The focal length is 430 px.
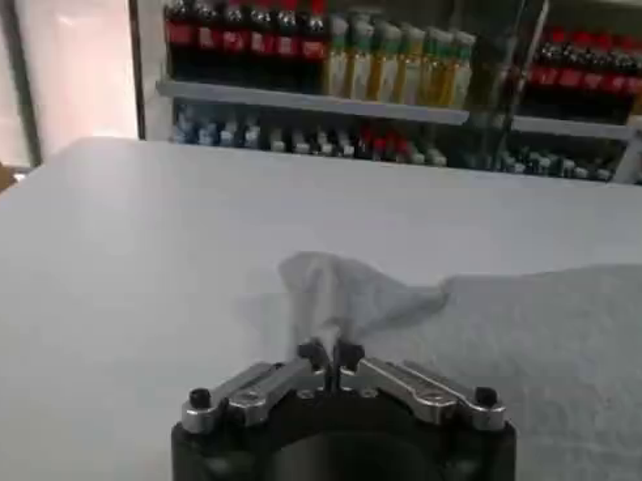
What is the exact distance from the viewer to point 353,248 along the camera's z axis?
13.64 inches

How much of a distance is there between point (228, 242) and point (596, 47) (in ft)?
4.583

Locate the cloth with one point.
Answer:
(335, 294)

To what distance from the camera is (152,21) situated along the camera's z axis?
1085 millimetres

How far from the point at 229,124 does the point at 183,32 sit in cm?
29.4

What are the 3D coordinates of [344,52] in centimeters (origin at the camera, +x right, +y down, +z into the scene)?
(6.3, -51.3, 118.6)

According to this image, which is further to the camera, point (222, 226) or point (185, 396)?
point (222, 226)

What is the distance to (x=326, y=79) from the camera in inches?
47.62

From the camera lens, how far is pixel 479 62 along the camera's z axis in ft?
4.070

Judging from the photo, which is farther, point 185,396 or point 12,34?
point 12,34

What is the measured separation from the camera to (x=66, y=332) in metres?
0.224

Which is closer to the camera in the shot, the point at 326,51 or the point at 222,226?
the point at 222,226

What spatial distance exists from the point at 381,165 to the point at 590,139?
136.7cm

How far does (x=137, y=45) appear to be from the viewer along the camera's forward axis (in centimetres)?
102.3

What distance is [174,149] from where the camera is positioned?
49.3cm

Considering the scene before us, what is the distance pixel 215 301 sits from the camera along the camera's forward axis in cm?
26.5

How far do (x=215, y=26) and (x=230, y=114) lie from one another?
0.322 m

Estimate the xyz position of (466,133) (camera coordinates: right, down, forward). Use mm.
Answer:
(431, -317, 1305)
